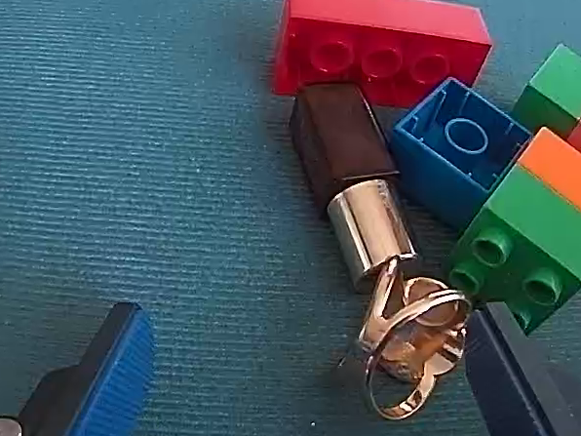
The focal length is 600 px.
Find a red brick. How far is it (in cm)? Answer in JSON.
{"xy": [379, 41], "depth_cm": 17.1}
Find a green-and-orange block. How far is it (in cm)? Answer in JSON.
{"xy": [540, 231], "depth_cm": 13.1}
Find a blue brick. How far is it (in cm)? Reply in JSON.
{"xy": [457, 148], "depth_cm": 15.6}
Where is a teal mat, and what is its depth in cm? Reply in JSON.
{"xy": [23, 95], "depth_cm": 16.8}
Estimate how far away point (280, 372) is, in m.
0.130
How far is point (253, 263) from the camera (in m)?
0.147
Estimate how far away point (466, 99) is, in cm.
16.9
